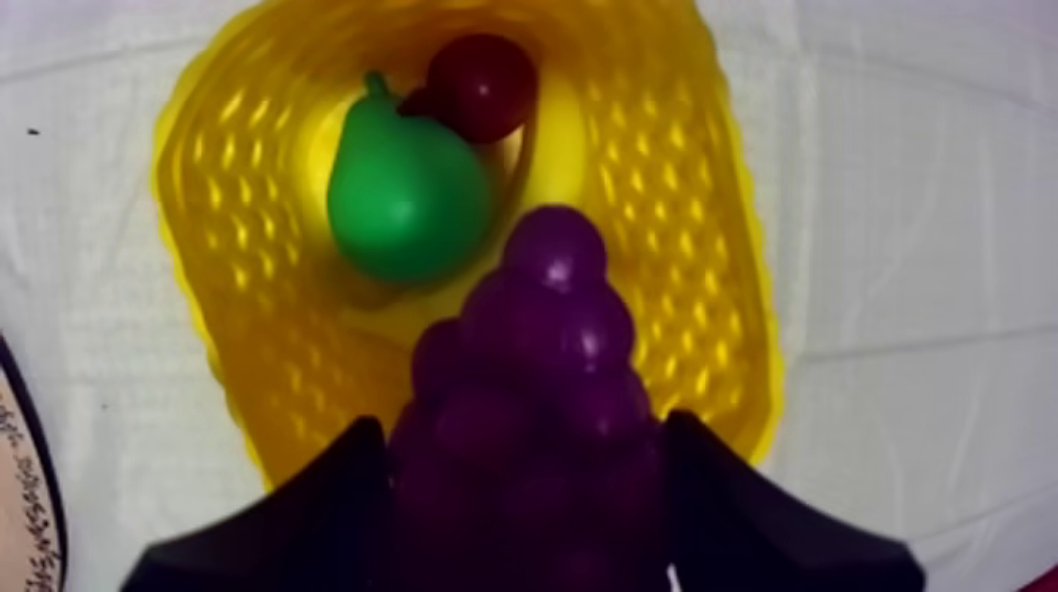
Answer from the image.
Query: would the pear located at (403,197) be more than 3 cm across
Write 1 for yes and 0 for no.
Result: 1
Query: Find the depth of the basket located at (718,236).
Result: 21.9 cm
Query: Guess how far the pear located at (403,197) is from the lens.
Result: 21.0 cm
Query: Please give distance of the pear located at (403,197) from the basket located at (718,236).
Result: 11.5 cm
